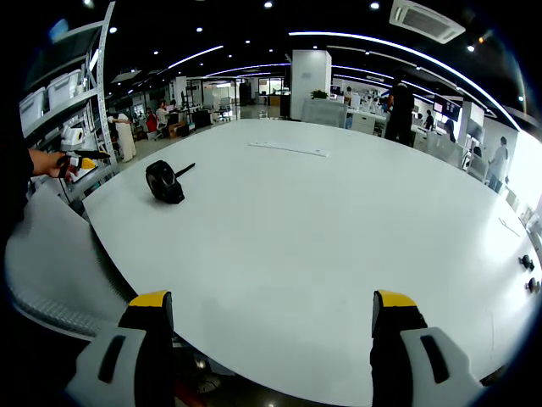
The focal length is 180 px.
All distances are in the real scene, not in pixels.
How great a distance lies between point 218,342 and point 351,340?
0.463ft

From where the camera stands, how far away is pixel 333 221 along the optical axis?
0.972 ft

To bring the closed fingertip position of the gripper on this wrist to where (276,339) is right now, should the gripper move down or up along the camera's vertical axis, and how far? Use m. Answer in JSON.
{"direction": "down", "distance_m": 0.072}

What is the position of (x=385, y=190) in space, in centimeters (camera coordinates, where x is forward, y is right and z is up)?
(38.5, 28.2, 4.9)

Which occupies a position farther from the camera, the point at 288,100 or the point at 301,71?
the point at 288,100

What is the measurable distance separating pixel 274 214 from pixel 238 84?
663.5cm

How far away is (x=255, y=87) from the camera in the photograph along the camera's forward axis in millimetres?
5272

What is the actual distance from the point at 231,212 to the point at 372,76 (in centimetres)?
721.8

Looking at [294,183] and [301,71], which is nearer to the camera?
[294,183]

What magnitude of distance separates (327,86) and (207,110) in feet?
11.933

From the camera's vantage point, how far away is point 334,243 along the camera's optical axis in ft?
0.845

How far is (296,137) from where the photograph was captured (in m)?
0.727

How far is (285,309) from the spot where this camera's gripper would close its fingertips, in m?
0.074

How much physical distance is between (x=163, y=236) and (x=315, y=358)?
0.941ft

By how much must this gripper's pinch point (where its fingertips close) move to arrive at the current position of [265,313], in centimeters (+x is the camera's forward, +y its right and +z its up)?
(5.0, -1.3, -5.2)

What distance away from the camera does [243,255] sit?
0.242m

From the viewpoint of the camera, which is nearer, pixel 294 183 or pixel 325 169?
pixel 294 183

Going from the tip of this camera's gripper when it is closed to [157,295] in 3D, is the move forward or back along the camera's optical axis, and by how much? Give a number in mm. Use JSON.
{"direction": "back", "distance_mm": 53}

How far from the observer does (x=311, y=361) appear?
5.03 inches

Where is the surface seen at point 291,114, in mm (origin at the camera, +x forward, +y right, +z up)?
(4989, 566, 2942)

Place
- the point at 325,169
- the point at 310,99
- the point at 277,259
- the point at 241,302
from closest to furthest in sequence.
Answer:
the point at 241,302
the point at 277,259
the point at 325,169
the point at 310,99

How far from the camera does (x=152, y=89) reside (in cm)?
426.6

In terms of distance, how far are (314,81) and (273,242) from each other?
5.689m

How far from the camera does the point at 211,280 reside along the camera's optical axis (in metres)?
0.208

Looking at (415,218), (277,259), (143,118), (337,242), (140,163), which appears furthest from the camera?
(143,118)

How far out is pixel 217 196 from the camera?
36.1 cm

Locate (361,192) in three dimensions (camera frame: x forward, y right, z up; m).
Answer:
(0.373, 0.200, 0.039)
